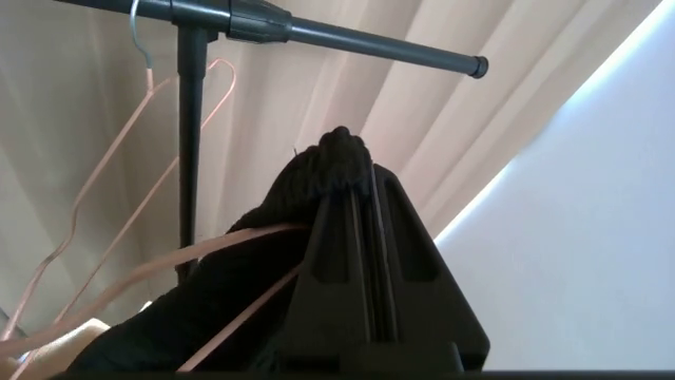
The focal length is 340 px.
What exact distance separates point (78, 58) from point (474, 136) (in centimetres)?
86.6

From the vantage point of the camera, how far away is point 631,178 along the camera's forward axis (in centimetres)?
83.9

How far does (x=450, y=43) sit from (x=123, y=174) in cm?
69.4

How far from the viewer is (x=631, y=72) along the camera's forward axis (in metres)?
0.814

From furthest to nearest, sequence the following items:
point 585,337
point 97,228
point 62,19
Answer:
point 585,337 → point 97,228 → point 62,19

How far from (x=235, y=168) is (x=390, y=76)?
402mm

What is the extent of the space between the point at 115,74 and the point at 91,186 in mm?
266

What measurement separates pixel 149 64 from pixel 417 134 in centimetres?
60.1

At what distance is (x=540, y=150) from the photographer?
3.379 ft

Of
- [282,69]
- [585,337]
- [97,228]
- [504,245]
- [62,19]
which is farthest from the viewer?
[504,245]

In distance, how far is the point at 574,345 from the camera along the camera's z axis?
3.276 ft

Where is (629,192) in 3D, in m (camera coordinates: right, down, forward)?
(0.736, 0.005, 0.846)

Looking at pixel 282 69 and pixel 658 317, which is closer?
pixel 282 69

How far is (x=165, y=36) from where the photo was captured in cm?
49.2

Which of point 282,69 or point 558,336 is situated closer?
point 282,69

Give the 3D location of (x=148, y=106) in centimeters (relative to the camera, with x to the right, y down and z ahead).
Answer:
(-32.2, -14.4, 57.9)

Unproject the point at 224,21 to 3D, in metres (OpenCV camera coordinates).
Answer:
(-0.086, -0.130, 0.261)

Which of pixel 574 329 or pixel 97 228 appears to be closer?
pixel 97 228

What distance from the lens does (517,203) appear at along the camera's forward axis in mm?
1118

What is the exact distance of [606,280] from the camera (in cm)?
91.0

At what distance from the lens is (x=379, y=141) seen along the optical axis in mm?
841

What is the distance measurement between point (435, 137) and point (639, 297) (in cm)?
65.3

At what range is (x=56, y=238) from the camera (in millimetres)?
747
